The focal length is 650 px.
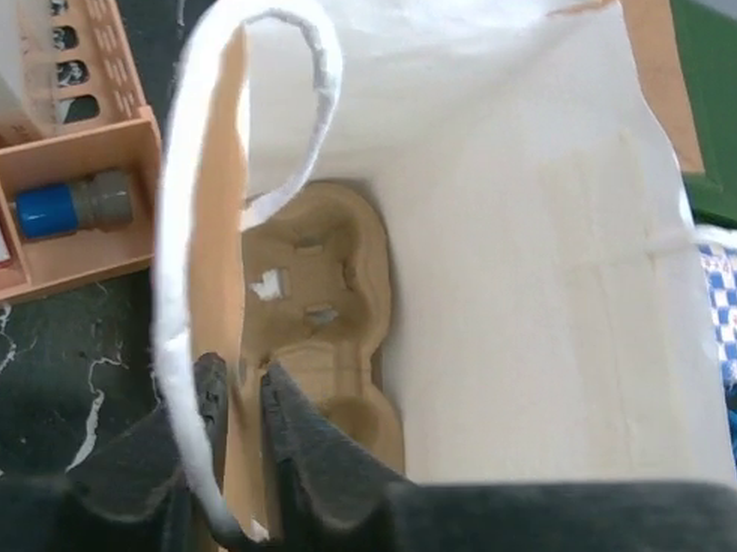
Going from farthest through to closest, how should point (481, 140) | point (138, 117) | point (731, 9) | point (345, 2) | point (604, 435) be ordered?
1. point (731, 9)
2. point (138, 117)
3. point (481, 140)
4. point (604, 435)
5. point (345, 2)

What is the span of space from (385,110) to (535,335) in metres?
0.10

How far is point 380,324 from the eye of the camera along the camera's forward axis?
360mm

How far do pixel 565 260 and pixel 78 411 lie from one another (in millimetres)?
282

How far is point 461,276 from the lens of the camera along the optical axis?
0.30 meters

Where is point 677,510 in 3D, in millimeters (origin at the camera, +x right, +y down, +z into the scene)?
(16, 12, 36)

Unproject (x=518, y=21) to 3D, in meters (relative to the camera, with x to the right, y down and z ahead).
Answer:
(0.043, -0.074, 0.203)

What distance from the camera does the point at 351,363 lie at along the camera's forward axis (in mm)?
368

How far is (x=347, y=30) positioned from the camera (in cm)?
19.3

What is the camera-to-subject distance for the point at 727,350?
1.534 feet

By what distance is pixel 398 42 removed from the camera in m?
0.20

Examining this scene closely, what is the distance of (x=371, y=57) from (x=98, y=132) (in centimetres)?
16.9

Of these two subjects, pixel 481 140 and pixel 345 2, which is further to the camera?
pixel 481 140

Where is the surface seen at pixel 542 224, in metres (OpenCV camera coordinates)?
(0.060, -0.018, 0.246)

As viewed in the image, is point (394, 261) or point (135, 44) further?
point (135, 44)

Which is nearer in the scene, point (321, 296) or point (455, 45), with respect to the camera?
point (455, 45)

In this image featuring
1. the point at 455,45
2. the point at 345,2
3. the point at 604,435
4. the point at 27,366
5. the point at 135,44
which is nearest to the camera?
the point at 345,2

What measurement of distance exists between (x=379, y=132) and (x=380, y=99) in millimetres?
39

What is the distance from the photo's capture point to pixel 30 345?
357 mm

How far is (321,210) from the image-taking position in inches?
14.59

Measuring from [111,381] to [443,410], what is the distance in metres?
0.20

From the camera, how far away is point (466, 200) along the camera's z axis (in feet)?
0.93

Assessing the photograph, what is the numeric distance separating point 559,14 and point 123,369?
0.982 feet
